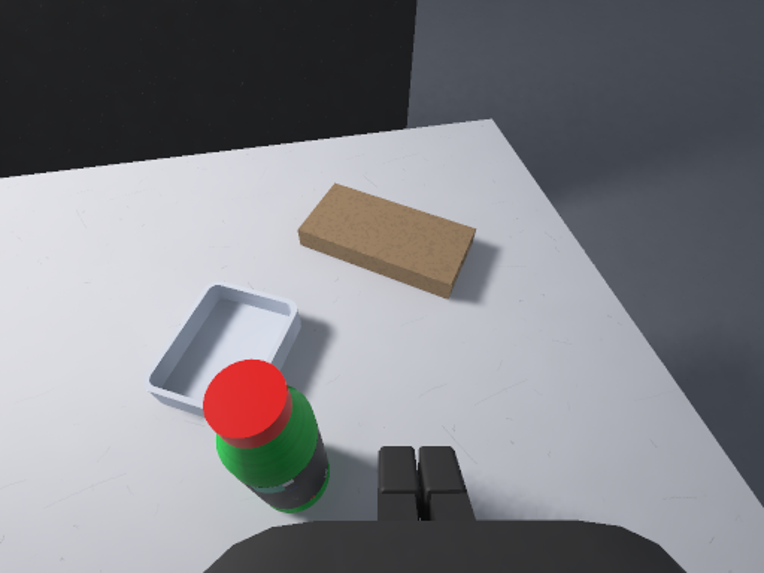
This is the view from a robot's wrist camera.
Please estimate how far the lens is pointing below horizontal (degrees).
54

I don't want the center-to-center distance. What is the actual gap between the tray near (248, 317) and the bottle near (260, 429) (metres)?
0.021

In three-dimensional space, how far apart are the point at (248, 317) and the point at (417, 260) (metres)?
0.136

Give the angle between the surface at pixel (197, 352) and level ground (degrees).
0

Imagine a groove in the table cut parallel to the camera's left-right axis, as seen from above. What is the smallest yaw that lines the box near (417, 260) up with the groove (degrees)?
24

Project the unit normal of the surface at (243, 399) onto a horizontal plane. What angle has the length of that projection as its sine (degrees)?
0

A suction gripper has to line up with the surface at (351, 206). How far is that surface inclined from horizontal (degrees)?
0

